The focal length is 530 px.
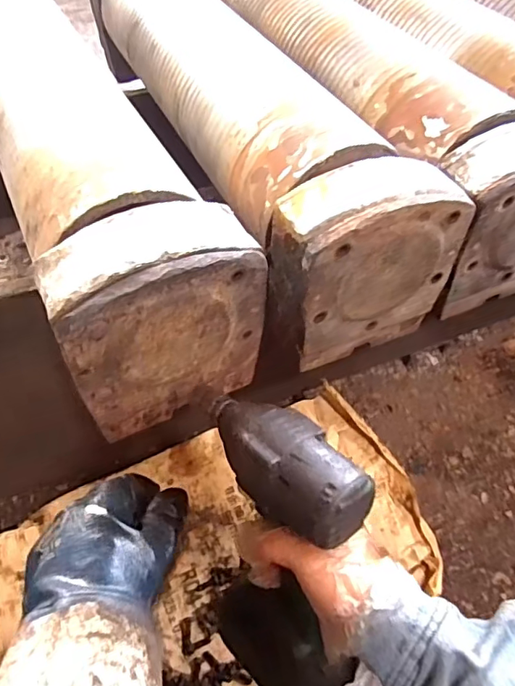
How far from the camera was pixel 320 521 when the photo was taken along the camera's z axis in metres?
0.337

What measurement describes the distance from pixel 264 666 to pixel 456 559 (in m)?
0.483

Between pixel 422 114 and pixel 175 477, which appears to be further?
pixel 175 477

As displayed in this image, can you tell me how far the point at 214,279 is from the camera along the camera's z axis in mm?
374

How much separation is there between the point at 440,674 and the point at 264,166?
0.396 metres

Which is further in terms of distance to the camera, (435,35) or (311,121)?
(435,35)

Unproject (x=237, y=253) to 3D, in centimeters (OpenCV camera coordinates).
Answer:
(-1.4, -6.5, 37.4)

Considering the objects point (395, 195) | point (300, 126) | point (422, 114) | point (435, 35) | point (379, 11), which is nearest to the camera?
point (395, 195)

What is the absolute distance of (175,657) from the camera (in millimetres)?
719

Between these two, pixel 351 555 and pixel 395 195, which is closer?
pixel 351 555

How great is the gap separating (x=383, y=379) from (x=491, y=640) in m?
0.712

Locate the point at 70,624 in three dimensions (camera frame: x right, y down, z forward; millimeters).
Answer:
(-109, 163, 314)

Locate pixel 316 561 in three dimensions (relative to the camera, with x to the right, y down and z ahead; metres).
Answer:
(0.039, 0.145, 0.363)

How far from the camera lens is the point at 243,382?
506 millimetres

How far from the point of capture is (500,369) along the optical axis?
107.1 centimetres

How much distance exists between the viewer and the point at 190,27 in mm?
672

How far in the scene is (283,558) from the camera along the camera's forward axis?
1.221ft

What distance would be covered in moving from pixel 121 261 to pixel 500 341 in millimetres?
980

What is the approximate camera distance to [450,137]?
0.500 metres

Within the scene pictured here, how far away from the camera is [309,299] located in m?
0.439

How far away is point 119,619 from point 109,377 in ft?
0.519

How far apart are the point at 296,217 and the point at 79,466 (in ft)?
2.009

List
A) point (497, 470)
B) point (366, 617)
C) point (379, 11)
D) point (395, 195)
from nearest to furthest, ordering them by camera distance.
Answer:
point (366, 617)
point (395, 195)
point (379, 11)
point (497, 470)
